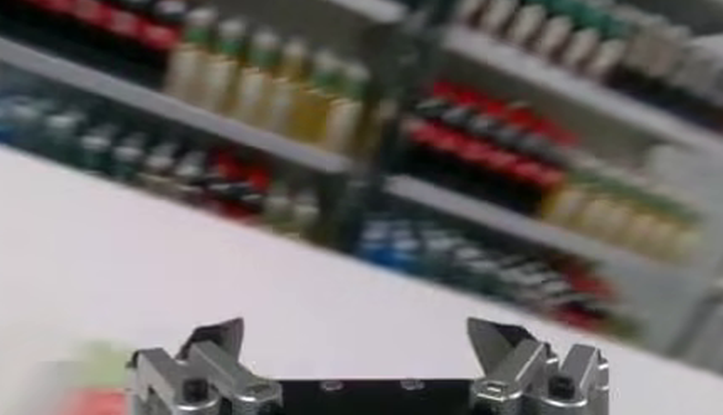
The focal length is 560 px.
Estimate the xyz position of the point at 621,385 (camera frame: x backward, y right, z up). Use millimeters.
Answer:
(-580, 262, -180)

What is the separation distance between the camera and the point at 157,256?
0.439 meters

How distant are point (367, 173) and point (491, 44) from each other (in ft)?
1.364

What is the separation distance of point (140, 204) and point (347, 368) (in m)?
0.251

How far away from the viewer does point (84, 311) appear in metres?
0.344

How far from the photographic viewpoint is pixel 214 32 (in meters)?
1.188

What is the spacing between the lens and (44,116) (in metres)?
1.154

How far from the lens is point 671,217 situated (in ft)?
4.895

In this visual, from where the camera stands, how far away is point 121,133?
1.301 meters

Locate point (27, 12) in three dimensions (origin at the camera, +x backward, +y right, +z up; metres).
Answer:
(-1.089, -0.691, 0.403)

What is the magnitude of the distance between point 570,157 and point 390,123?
1.746 ft

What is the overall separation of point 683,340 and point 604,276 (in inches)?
12.58

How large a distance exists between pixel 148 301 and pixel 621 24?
132.0 centimetres

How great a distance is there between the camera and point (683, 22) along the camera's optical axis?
1.654 m

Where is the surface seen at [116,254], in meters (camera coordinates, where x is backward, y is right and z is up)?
(-0.417, -0.189, -0.036)

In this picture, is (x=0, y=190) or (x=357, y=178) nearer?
(x=0, y=190)

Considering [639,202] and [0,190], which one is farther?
[639,202]

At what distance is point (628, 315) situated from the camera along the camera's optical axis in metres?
1.551

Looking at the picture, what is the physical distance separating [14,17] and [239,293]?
1016 mm

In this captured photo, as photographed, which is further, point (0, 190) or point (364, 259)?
point (364, 259)

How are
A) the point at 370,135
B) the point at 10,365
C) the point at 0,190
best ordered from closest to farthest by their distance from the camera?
the point at 10,365
the point at 0,190
the point at 370,135

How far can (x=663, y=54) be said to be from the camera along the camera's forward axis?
1.369 meters

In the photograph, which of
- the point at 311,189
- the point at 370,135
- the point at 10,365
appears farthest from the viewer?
the point at 311,189
